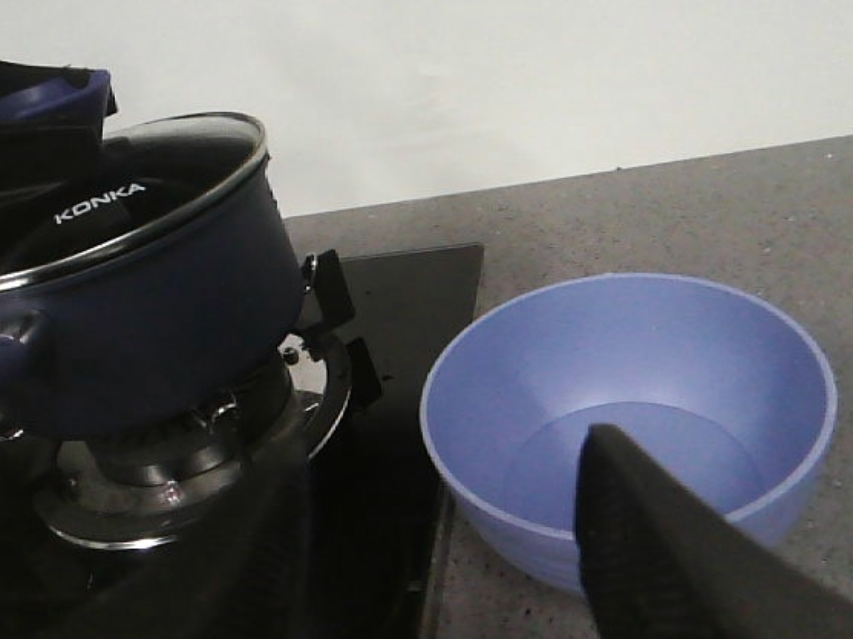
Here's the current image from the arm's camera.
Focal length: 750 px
By how much, and which way, is the light blue bowl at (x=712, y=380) off to the side of the gripper? (Unit: centimeters) No need to be exact.

right: 12 centimeters

The gripper needs to line up with the pot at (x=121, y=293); what side-to-side move does that take? (Unit: centimeters) No need to be exact.

left: 13 centimeters

